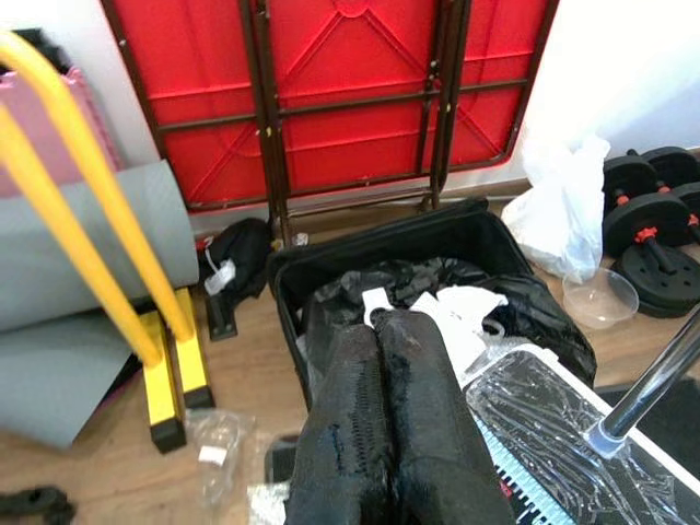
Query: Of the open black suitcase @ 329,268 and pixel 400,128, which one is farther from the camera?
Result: pixel 400,128
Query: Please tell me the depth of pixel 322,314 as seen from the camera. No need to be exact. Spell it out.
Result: eight hundred thirty millimetres
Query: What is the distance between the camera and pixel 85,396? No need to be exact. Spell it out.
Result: eight hundred fifty-six millimetres
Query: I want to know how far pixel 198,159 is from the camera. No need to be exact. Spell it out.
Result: nine hundred seventy-one millimetres
